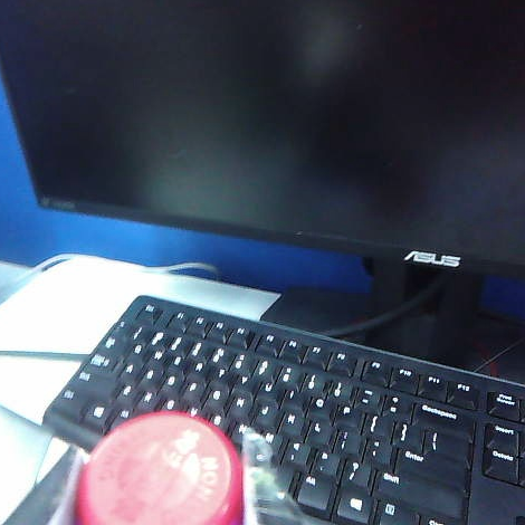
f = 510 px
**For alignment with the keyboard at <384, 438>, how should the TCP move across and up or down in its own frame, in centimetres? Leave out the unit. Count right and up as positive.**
11.5, -18.6

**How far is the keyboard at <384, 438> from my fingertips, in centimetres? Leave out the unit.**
26.8

